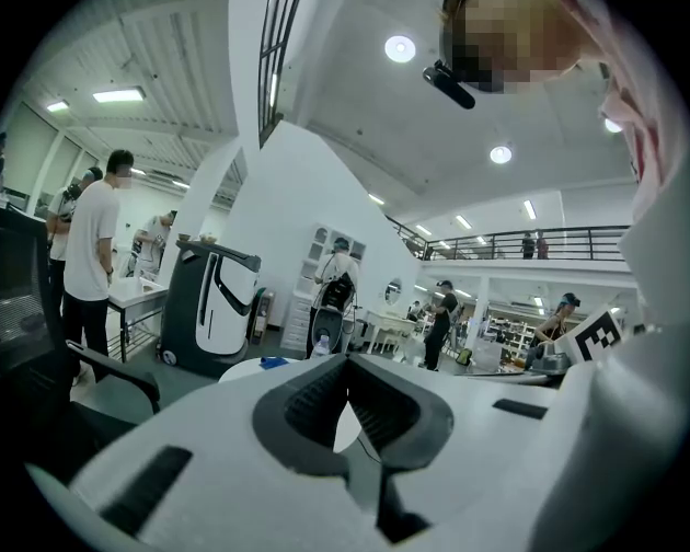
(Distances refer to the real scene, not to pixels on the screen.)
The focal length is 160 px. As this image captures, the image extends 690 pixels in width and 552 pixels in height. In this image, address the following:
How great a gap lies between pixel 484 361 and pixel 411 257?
276.2 centimetres

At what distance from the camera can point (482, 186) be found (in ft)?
13.608

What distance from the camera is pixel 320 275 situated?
5.688 ft

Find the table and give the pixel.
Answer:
(248,371)

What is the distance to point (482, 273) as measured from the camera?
12.035ft

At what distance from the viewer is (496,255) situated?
12.159 ft

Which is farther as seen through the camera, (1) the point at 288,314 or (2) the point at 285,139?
(2) the point at 285,139

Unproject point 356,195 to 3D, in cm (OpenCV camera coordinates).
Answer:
(21.4, -149.6, 286.9)

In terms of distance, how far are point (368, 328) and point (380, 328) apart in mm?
213

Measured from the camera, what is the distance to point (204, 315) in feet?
3.197

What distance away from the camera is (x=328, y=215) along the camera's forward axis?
2645mm

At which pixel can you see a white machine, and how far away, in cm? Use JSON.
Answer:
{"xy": [213, 306], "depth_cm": 100.9}

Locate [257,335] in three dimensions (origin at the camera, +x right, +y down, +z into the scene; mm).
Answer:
(-1036, 717, 1777)

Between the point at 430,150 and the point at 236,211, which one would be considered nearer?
the point at 236,211

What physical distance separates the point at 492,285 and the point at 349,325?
4.373 m

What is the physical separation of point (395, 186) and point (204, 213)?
22.414ft

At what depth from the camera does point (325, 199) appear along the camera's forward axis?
2.625 m

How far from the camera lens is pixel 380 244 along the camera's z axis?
3119 millimetres

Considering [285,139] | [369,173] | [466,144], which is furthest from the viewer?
[369,173]
